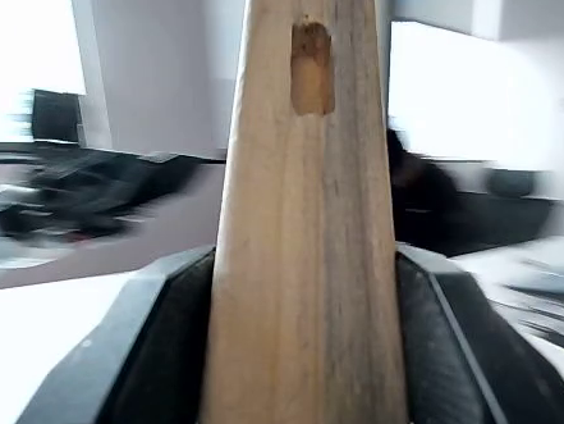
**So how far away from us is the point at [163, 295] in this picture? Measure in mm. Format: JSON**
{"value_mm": 69}

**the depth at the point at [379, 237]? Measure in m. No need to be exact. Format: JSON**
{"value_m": 0.08}

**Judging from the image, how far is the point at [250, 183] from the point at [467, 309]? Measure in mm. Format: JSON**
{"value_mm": 51}

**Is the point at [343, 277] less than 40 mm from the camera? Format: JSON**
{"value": false}

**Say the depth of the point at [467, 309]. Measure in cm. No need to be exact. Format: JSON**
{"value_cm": 6}

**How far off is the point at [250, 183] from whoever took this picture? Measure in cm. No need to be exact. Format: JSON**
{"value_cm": 9}

